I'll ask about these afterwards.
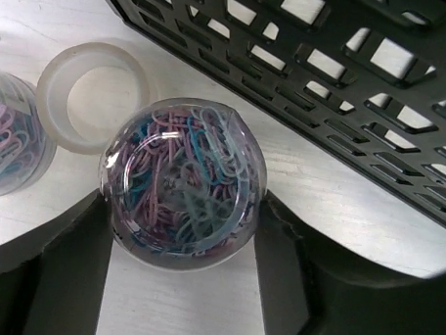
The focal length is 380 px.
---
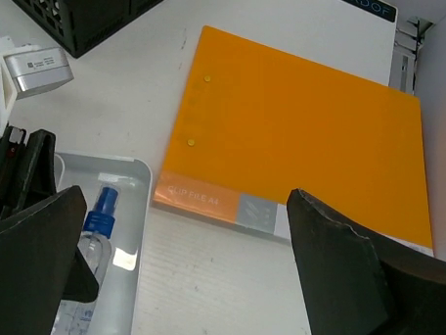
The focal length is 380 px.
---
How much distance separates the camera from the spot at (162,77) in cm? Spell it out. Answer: forty-five centimetres
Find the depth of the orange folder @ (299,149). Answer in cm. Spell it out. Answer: forty-five centimetres
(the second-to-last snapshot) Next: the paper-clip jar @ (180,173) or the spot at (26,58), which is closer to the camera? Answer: the paper-clip jar @ (180,173)
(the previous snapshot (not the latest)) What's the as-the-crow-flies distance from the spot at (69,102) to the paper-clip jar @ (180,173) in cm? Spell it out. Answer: nine centimetres
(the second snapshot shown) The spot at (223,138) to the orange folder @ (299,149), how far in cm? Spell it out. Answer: nine centimetres
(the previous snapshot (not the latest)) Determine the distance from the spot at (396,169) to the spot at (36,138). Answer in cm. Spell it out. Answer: fifteen centimetres
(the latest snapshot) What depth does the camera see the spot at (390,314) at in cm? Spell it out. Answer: seven centimetres
